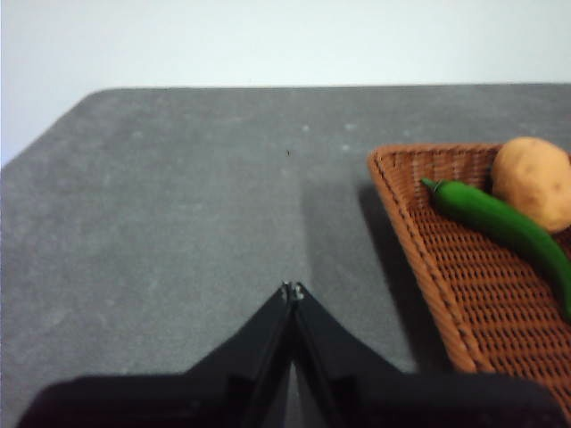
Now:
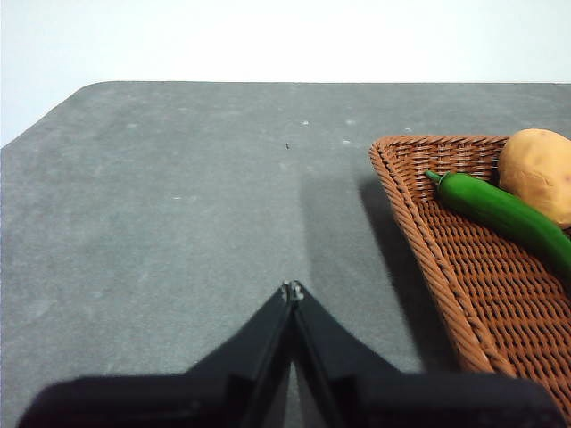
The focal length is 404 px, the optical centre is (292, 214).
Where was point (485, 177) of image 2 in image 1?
[479, 184]
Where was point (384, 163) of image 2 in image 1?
[381, 173]
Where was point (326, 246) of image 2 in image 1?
[327, 253]
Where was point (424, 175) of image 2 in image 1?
[420, 182]
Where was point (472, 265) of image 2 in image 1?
[465, 270]
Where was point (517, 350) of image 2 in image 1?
[506, 353]
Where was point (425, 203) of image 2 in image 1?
[421, 209]
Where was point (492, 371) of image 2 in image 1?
[478, 374]
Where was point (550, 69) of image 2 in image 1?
[547, 70]
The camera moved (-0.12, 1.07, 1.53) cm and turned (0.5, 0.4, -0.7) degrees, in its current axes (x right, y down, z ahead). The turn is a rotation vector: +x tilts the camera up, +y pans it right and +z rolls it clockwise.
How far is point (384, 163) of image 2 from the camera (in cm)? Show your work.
Match in image 1: (381, 173)
Lens distortion: small
With the camera's turn undone = (381, 173) rotated by (-0.5, -0.4, 0.7) degrees = (378, 178)
Parallax in y = 178 - 163 = 15 px
Pixels from centre = 178 - 214 = -36 px
Depth = (focal length * move down - pixels from centre * move ahead) / parallax = (404 * 1.07 - (-36) * 1.53) / 15 = (432.28 - (-55.08)) / 15 = 487.36 / 15 = 32.5 cm
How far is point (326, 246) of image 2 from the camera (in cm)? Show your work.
Match in image 1: (327, 253)
Lens distortion: small
With the camera's turn undone = (327, 253) rotated by (-0.5, -0.4, 0.7) degrees = (324, 257)
Parallax in y = 257 - 246 = 11 px
Pixels from centre = 257 - 214 = 43 px
Depth = (focal length * move down - pixels from centre * move ahead) / parallax = (404 * 1.07 - 43 * 1.53) / 11 = (432.28 - 65.79) / 11 = 366.49 / 11 = 33.3 cm
